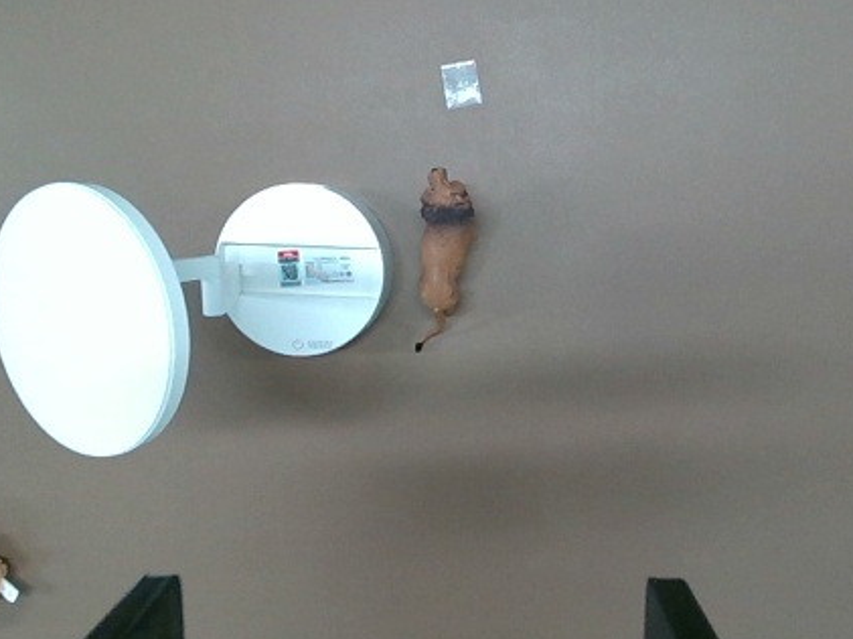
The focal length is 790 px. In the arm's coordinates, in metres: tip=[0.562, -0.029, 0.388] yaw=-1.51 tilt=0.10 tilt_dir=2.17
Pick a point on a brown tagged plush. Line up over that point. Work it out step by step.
Brown tagged plush: at (444, 203)
Spot straight below the gripper: (501, 307)
Gap right in the image ≈ -0.031 m
Gap up in the image ≈ 0.075 m
Image right, in the arm's axes = (cos(yaw), sin(yaw)) = (cos(-1.51), sin(-1.51)) = (0.061, -0.998)
Image up, in the arm's axes = (-sin(yaw), cos(yaw)) = (0.998, 0.061)
Move = gap right · image right + gap up · image up = -0.031 · (0.061, -0.998) + 0.075 · (0.998, 0.061) = (0.073, 0.036) m
Target = tip + move = (0.562, -0.029) + (0.073, 0.036) = (0.635, 0.007) m
Distance to move = √(0.073² + 0.036²) = 0.081 m
Already lined up (within 0.02 m)? 0.081 ≥ 0.02, so no
